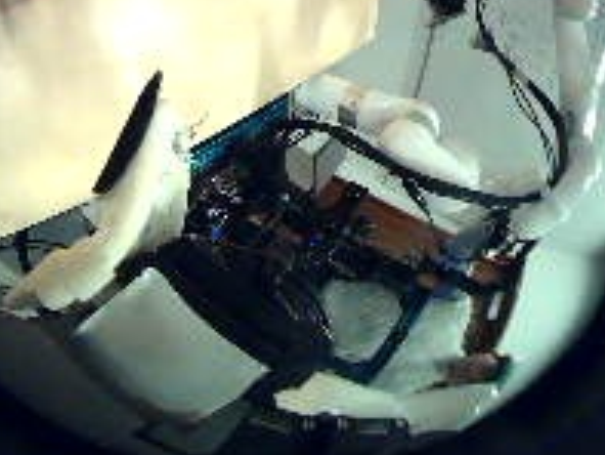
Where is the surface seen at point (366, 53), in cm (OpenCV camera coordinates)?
(40.4, -87.6, 103.8)

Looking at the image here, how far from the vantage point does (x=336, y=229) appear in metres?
0.370

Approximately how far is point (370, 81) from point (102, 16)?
1.397m

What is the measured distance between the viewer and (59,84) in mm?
121

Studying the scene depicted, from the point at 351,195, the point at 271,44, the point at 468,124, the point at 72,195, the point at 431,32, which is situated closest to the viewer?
the point at 72,195

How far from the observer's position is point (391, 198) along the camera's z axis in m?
1.797

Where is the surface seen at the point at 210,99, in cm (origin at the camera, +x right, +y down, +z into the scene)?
(-12.5, -15.7, 26.9)

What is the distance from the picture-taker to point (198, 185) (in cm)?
46.0

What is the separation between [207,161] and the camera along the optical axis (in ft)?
1.402

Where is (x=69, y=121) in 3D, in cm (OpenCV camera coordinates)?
(-22.8, -5.9, 15.5)

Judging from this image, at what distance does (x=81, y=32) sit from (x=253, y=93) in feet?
0.879

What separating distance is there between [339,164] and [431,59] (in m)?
1.000

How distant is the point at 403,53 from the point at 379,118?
35.28 inches

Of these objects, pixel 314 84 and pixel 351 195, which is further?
pixel 314 84

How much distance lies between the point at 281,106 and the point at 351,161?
1.408m

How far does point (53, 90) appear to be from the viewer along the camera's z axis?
12.1cm

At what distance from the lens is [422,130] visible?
363 millimetres

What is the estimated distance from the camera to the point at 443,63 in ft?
2.896

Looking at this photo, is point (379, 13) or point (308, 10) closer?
point (308, 10)

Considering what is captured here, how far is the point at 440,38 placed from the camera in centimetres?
78.4

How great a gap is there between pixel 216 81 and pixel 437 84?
3.950 ft

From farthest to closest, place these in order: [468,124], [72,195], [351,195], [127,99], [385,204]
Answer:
[385,204]
[468,124]
[351,195]
[72,195]
[127,99]

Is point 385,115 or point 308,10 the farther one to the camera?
point 385,115
